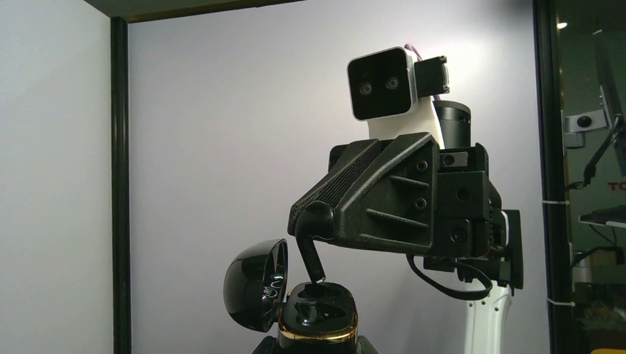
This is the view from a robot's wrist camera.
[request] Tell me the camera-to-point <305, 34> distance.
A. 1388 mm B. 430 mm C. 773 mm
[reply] C
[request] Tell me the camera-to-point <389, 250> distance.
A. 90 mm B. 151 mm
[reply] B
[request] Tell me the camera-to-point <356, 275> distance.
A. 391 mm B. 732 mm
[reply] B
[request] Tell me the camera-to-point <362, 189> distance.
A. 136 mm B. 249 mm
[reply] A
